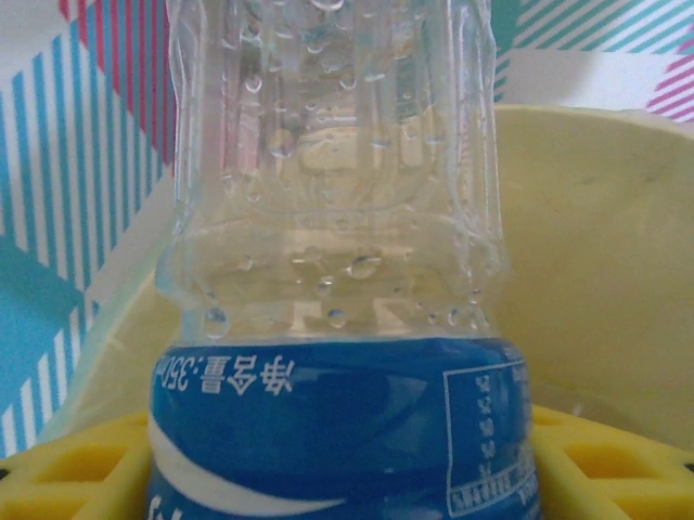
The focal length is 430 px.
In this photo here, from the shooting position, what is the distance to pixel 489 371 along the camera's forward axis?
0.198 ft

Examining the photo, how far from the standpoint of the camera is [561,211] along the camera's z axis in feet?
0.639

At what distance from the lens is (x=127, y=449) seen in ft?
0.226

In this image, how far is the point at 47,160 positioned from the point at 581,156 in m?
0.224

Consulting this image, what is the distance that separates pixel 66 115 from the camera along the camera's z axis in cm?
18.5

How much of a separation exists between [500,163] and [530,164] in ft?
0.041

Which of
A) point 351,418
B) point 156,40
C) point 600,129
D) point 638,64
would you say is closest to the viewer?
point 351,418

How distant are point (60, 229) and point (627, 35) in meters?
0.313

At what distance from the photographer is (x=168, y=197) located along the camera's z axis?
258 millimetres

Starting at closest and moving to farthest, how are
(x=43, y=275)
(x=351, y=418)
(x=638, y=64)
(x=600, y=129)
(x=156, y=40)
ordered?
(x=351, y=418), (x=600, y=129), (x=43, y=275), (x=156, y=40), (x=638, y=64)

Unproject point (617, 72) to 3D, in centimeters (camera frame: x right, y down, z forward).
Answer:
(16.8, -11.5, 25.5)

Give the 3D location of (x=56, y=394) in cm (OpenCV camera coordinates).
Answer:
(-13.9, 6.5, 20.6)

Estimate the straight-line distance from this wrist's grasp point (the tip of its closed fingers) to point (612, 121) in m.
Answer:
0.148

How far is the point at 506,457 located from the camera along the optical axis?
0.198 ft

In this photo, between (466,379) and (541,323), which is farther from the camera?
(541,323)

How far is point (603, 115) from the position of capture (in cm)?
15.8

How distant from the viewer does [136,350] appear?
0.141m

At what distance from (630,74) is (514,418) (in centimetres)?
27.8

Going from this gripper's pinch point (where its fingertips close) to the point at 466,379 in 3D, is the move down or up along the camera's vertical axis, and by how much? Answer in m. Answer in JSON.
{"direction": "up", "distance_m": 0.019}

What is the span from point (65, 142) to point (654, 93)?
0.327 metres

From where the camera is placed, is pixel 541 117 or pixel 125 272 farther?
pixel 125 272

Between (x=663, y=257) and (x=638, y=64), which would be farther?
(x=638, y=64)

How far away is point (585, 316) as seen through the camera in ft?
0.730

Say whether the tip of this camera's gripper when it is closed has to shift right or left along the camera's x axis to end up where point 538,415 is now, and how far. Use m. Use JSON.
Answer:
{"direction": "right", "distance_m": 0.037}

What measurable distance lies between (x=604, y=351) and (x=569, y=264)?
0.176 ft

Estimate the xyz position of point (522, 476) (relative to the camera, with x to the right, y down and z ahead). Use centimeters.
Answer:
(2.7, 3.3, 6.4)

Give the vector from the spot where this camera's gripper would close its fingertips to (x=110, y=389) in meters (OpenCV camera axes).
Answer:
(-0.073, 0.005, 0.039)
